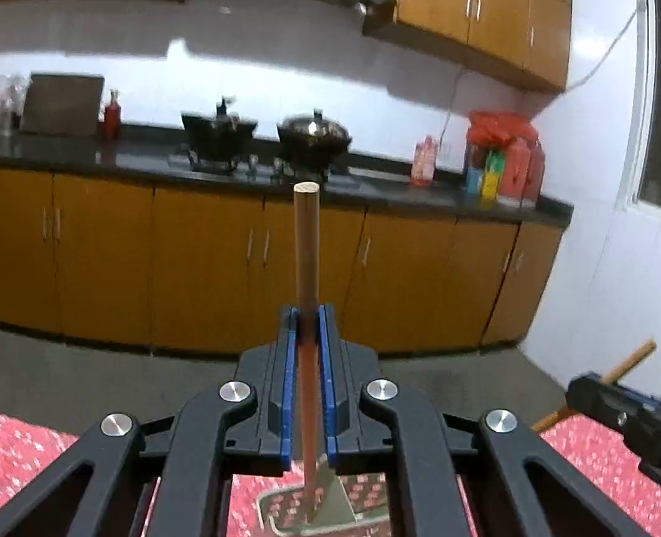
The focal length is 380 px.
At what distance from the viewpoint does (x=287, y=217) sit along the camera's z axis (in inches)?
52.35

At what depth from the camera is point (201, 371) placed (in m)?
1.434

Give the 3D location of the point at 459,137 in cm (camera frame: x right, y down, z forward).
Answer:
(75.0, -72.8, 202.4)

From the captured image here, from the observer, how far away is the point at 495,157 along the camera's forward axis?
6.319 feet

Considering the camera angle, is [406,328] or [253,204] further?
[406,328]

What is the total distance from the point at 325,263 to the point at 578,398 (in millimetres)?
1301

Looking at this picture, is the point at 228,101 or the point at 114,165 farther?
the point at 228,101

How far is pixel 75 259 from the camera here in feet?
3.825

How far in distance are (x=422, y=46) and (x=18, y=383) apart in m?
2.312

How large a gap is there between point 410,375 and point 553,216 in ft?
3.589

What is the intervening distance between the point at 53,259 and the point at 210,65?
1098mm

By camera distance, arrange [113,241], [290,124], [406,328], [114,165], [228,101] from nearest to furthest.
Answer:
[114,165] → [113,241] → [228,101] → [290,124] → [406,328]

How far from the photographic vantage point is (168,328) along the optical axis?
1384 millimetres

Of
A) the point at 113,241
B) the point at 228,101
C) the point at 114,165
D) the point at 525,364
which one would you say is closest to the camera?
the point at 114,165

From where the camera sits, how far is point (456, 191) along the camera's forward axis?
188.2 cm

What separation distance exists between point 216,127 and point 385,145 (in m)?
0.952

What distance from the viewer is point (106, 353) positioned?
1.351 meters

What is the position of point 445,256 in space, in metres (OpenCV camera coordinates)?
(0.491, -0.043, 1.597)

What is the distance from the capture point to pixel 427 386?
64.44 inches

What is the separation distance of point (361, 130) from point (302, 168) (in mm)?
510

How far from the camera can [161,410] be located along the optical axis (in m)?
1.179

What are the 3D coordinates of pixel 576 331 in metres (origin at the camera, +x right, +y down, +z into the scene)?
(1.269, 0.367, 1.684)
